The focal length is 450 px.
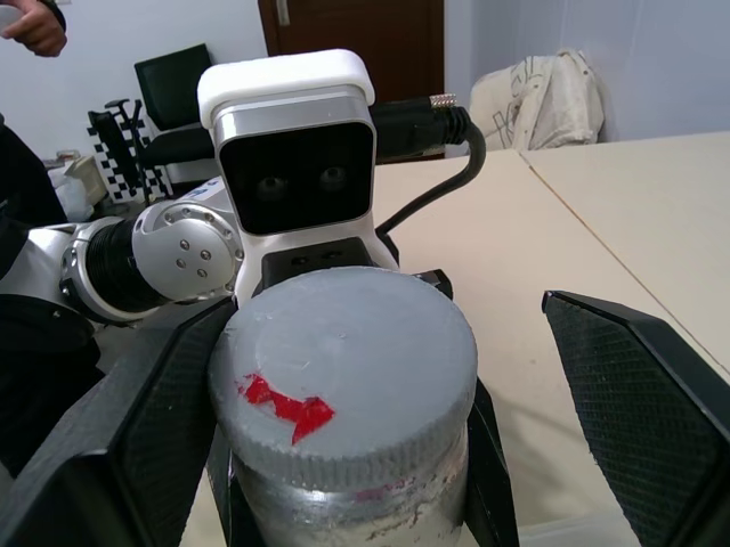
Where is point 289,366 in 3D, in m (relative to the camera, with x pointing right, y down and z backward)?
(-0.011, 0.016, -0.076)

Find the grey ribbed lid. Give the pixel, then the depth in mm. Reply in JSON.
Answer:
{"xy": [342, 382], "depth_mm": 72}

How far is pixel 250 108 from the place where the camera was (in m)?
0.111

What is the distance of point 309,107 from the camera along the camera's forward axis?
112 millimetres

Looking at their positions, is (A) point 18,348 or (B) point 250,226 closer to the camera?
(B) point 250,226

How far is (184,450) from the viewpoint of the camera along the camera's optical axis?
0.222 feet

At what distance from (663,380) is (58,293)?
0.291 m

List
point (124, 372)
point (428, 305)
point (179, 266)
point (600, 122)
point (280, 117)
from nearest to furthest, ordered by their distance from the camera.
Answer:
point (124, 372) → point (428, 305) → point (280, 117) → point (179, 266) → point (600, 122)

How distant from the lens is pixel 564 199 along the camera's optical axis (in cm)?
53.6

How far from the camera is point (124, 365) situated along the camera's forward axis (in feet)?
0.214

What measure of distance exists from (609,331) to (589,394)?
14 millimetres

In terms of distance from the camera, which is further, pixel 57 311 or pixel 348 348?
pixel 57 311

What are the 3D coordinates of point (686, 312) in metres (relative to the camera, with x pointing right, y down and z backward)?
(0.264, 0.033, -0.354)

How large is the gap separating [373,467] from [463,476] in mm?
31

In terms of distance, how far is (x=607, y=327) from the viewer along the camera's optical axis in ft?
0.252

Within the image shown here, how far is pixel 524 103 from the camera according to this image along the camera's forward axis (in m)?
1.126

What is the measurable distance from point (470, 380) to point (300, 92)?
0.081m

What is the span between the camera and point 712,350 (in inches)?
12.59
